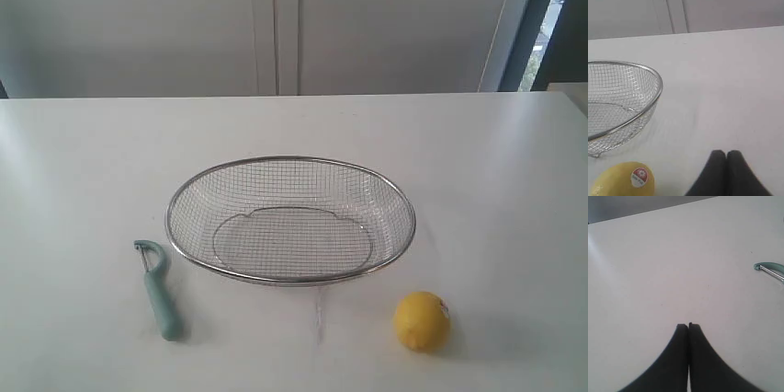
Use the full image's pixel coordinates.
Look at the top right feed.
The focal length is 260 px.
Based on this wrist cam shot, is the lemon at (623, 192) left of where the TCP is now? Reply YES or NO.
YES
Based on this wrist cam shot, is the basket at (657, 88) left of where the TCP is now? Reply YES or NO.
YES
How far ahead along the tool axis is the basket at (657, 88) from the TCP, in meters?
The basket at (657, 88) is 0.253 m ahead.
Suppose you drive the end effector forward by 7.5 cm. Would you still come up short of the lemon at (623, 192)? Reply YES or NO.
YES
